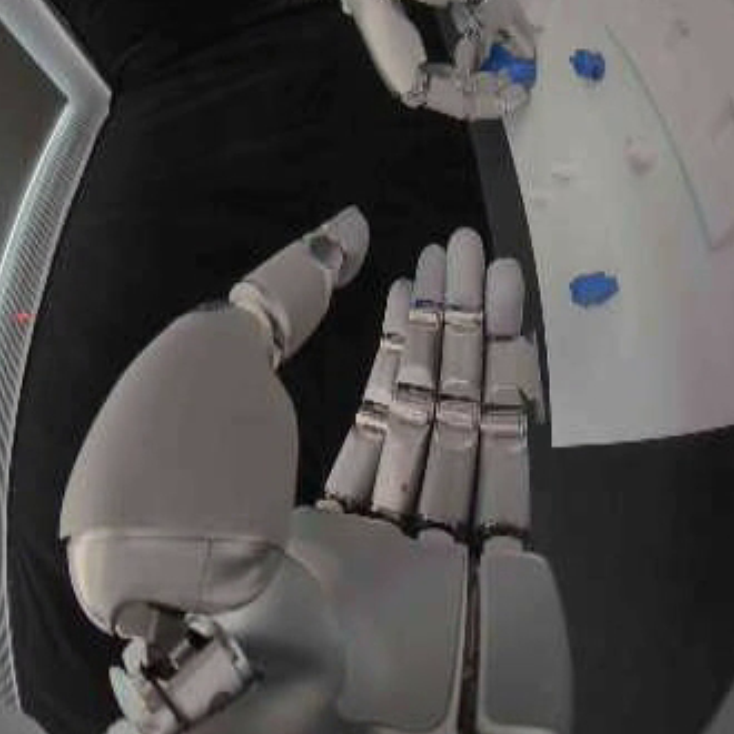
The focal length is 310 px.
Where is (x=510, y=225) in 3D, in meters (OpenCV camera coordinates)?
(0.174, -0.128, 0.328)

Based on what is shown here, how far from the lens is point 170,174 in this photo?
2.814ft

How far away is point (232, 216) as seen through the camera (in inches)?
31.07

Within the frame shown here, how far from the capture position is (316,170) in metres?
0.780

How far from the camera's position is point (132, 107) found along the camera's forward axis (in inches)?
39.15

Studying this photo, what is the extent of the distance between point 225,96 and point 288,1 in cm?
49.8

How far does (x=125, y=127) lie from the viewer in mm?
970

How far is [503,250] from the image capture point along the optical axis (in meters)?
0.357

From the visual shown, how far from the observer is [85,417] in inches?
29.01

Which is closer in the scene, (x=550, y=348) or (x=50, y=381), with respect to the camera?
(x=550, y=348)

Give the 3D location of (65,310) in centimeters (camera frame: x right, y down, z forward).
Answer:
(-121.3, -16.3, 82.0)

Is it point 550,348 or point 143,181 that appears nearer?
point 550,348

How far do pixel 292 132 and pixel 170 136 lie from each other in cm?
57.8

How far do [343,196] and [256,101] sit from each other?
51.5 centimetres

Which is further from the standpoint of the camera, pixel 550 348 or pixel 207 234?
pixel 207 234

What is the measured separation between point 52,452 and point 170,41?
1.619 meters

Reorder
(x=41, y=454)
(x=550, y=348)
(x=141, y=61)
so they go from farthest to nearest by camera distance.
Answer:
(x=141, y=61) > (x=41, y=454) > (x=550, y=348)

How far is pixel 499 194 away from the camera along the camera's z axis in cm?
35.3

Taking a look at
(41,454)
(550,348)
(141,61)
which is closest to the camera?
(550,348)

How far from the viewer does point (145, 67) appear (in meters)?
0.985

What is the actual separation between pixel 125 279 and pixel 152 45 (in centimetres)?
107.7

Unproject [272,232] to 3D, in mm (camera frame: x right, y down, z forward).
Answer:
(-252, -296, 764)

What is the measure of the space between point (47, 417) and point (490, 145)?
153.0 centimetres
